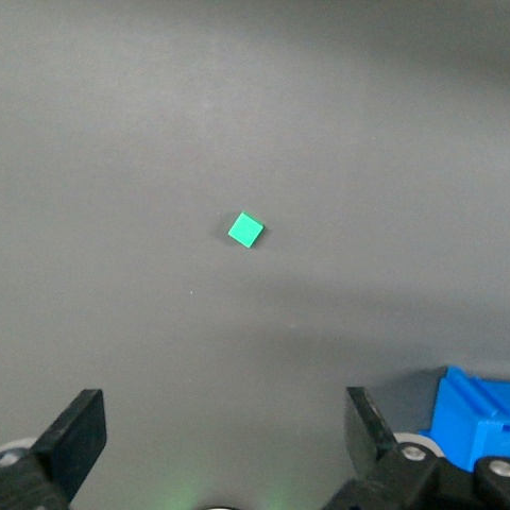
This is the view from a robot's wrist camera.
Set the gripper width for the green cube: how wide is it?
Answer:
36 mm
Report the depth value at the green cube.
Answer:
578 mm
